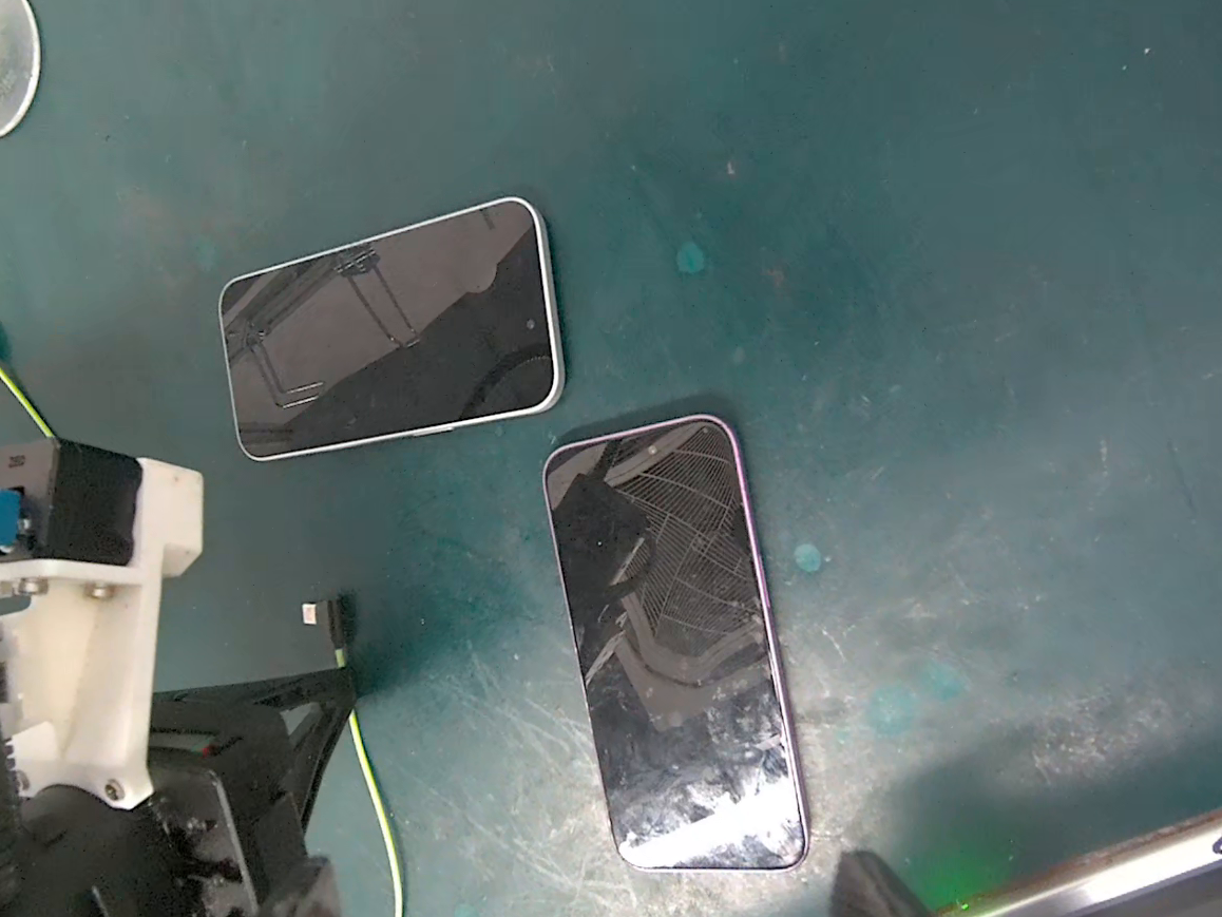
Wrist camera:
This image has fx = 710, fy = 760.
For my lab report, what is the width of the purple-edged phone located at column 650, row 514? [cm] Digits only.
7.0
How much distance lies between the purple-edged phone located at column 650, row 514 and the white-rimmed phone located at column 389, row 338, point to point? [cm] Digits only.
12.0
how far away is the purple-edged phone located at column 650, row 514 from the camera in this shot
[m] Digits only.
0.251
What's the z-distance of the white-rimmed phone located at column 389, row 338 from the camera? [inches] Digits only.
10.9
